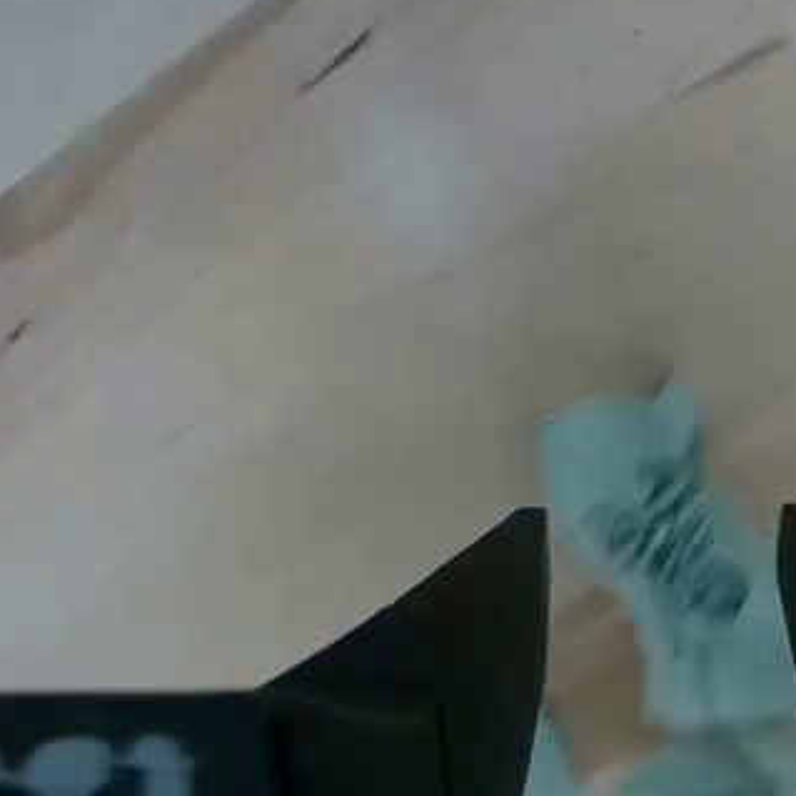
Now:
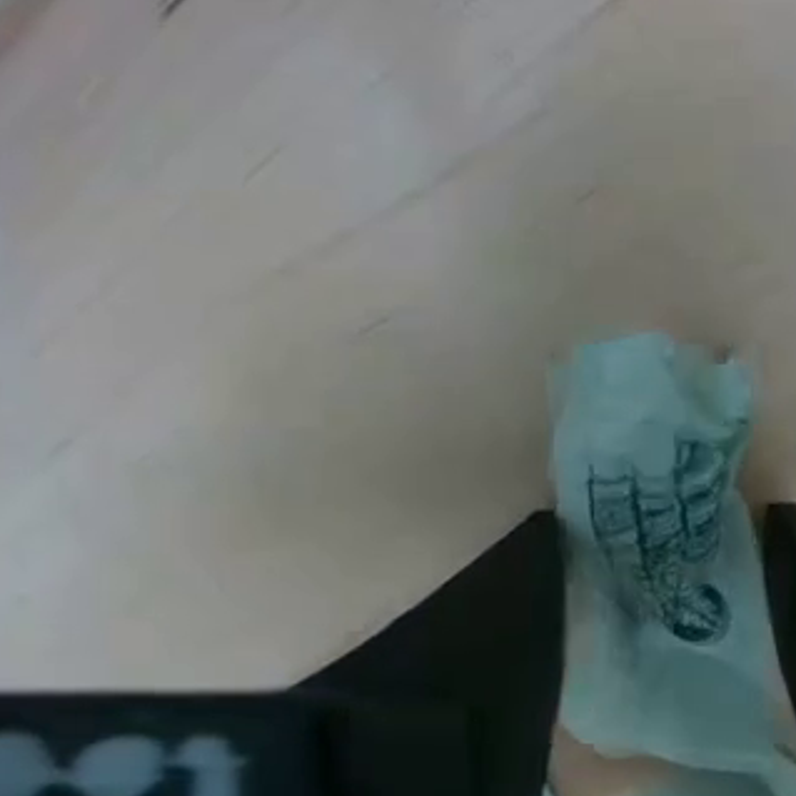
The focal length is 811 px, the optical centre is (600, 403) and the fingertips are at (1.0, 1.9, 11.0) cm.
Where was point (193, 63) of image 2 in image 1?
[318, 132]
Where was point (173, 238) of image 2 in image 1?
[279, 274]
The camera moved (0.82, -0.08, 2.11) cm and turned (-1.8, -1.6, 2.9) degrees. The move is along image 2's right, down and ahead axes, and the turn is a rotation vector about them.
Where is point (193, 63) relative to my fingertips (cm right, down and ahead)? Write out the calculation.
Match in image 1: (318, 132)
Lens distortion: small
Corrected for the turn = (318, 132) rotated by (1.8, 1.6, -2.9) degrees = (326, 120)
Disparity in x = 326 - 193 = 133 px
Pixels from centre = 326 - 600 = -274 px
Depth = (focal length * move right - pixels from centre * move ahead) / disparity = (811 * 0.82 - (-274) * 2.11) / 133 = (665.02 - (-578.14)) / 133 = 1243.16 / 133 = 9.3 cm
Right of the camera = (x - centre x) * depth / focal length = (193 - 600) * 9.3 / 811 = -4.7 cm
Down from the camera = (y - centre y) * depth / focal length = (63 - 403) * 9.3 / 811 = -3.9 cm
From the fingertips = (right, down, depth) - fingertips = (-4.7, -3.9, 9.3) - (1.0, 1.9, 11.0) = (-5.7, -5.8, -1.7) cm
Between the fingers? no
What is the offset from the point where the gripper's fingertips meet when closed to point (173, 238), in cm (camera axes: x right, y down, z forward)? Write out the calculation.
Match in image 1: (279, 274)
Lens distortion: small
Corrected for the turn = (279, 274) rotated by (1.8, 1.6, -2.9) degrees = (297, 265)
Disparity in x = 297 - 173 = 124 px
Pixels from centre = 297 - 600 = -303 px
Depth = (focal length * move right - pixels from centre * move ahead) / disparity = (811 * 0.82 - (-303) * 2.11) / 124 = (665.02 - (-639.33)) / 124 = 1304.35 / 124 = 10.5 cm
Right of the camera = (x - centre x) * depth / focal length = (173 - 600) * 10.5 / 811 = -5.5 cm
Down from the camera = (y - centre y) * depth / focal length = (238 - 403) * 10.5 / 811 = -2.1 cm
From the fingertips = (right, down, depth) - fingertips = (-5.5, -2.1, 10.5) - (1.0, 1.9, 11.0) = (-6.5, -4.0, -0.5) cm
Between the fingers? no
